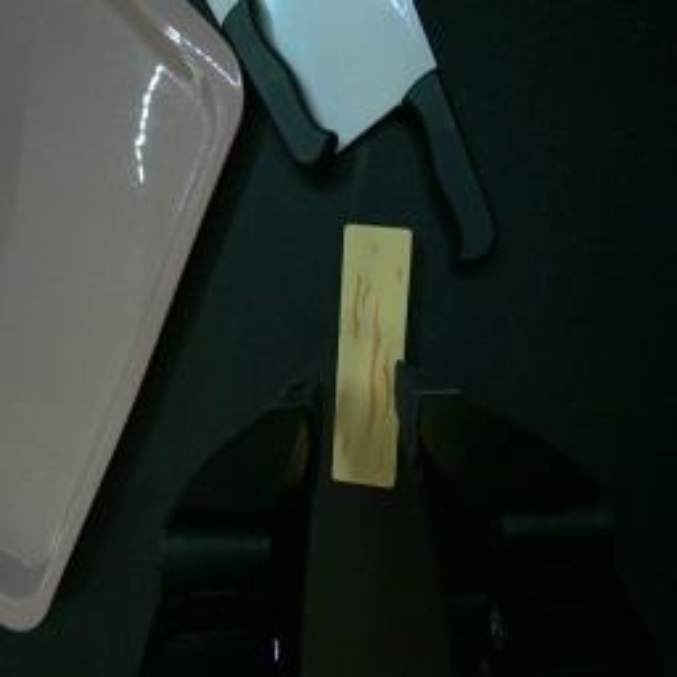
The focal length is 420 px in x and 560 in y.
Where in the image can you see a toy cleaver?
[345, 78]

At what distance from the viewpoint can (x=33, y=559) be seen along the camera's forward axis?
177 millimetres

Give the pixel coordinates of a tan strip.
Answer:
(376, 358)

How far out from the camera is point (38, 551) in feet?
0.578
